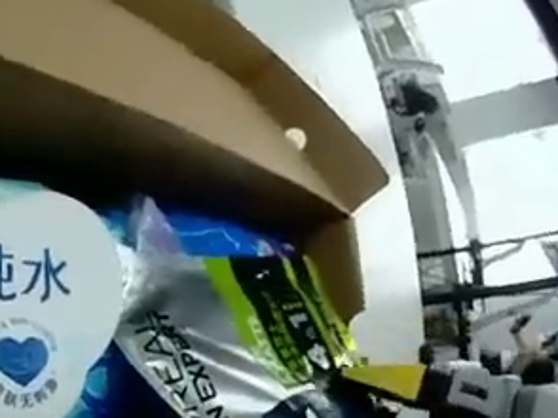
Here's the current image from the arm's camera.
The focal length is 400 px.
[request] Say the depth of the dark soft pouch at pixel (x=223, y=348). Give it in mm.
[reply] Roughly 154 mm.
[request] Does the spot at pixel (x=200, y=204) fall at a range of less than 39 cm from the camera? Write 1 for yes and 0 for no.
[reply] 1
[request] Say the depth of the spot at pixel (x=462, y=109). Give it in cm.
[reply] Close to 465.1 cm.
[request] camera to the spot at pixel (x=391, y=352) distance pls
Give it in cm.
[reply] It's about 60.3 cm away.
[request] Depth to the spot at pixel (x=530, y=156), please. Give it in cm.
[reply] It's 430.5 cm away.
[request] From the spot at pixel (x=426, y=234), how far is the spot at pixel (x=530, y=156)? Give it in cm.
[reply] I'd say 319.1 cm.
